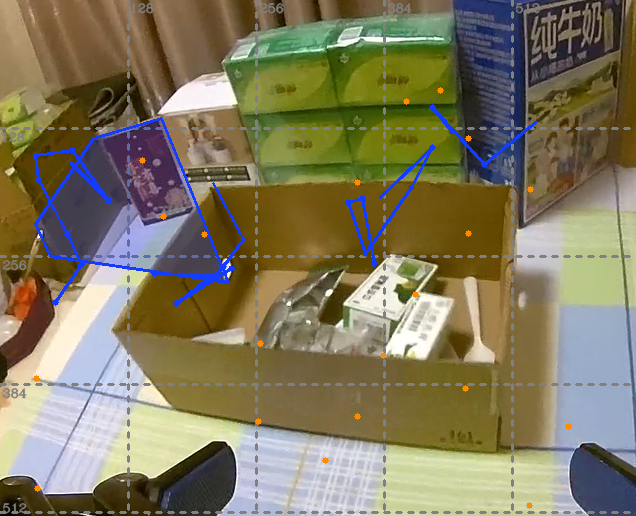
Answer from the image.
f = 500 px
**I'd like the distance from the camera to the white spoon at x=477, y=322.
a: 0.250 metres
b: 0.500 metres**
b

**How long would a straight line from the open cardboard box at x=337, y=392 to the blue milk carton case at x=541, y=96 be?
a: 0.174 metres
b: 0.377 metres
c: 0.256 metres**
b

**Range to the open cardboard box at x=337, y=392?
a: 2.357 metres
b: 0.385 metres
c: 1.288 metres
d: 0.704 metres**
b

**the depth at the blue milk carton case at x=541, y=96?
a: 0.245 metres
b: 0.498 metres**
b

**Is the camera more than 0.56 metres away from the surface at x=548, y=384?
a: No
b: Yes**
a

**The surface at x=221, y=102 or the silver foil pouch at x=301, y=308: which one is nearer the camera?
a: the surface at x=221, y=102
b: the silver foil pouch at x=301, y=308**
b

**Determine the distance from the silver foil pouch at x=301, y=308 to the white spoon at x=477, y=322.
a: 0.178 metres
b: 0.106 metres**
a

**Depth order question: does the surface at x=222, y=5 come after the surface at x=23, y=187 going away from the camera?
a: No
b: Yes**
b

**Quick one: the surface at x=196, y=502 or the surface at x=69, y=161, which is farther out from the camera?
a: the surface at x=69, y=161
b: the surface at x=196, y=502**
a

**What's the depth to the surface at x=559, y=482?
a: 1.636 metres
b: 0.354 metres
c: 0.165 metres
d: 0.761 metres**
b

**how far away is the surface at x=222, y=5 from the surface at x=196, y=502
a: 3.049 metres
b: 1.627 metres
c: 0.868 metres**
b

